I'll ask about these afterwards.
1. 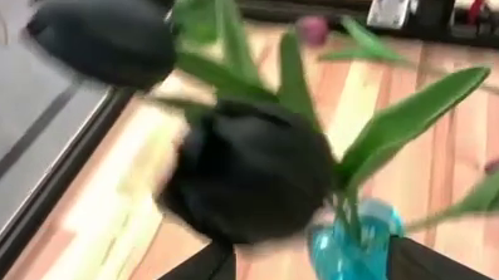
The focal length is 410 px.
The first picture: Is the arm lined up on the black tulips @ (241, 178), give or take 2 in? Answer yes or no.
Yes.
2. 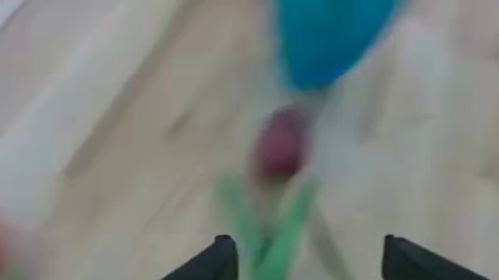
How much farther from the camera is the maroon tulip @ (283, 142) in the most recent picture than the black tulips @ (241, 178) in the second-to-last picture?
5.9 in.
